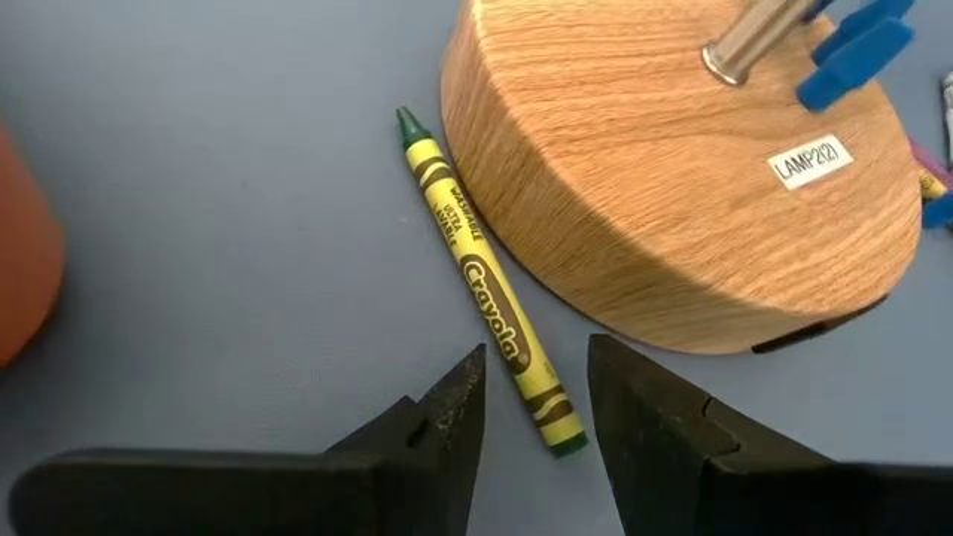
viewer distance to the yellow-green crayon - 109mm.
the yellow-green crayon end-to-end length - 90mm.
